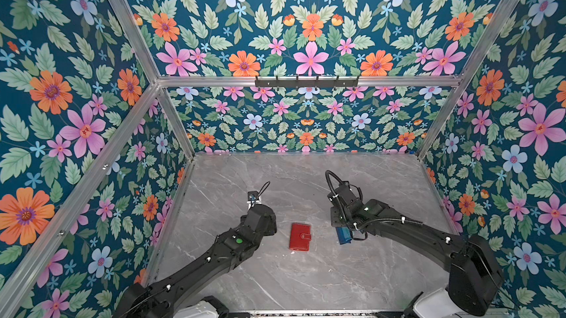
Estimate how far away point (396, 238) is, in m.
0.558
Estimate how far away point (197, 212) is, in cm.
102.7
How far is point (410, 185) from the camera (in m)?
1.108
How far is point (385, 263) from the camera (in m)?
0.887
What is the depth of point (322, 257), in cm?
90.2
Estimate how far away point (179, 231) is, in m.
0.966
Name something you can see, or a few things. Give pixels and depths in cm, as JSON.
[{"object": "red leather card holder", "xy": [300, 234], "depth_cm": 93.2}]
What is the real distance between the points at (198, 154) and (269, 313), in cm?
84.6
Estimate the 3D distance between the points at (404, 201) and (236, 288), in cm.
77.0
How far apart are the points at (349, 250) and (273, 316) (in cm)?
35.6
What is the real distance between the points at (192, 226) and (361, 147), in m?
0.882
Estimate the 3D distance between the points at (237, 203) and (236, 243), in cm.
47.3
